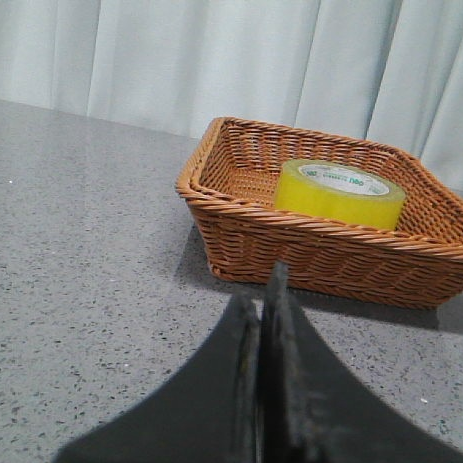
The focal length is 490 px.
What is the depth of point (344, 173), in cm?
46.9
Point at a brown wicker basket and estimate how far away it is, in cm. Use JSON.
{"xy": [445, 247], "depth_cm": 31.0}
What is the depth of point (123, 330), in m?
0.27
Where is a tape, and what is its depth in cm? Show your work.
Location: (323, 189)
Opposite edges: (279, 180), (402, 205)
Span in the image = √((402 - 279)² + (205 - 180)²) = 126 px
Physical span ≈ 10.3 cm
Depth = focal length · physical span / span in the image = 490 · 10.3 / 126 = 40.1 cm
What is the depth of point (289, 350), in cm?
8.8
